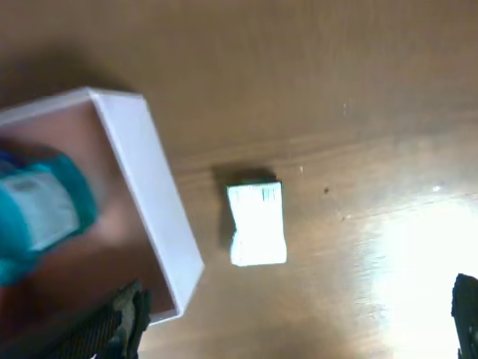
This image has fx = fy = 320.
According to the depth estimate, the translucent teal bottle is 25.5cm from the camera.
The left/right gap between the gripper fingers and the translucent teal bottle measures 20.3cm to the left.
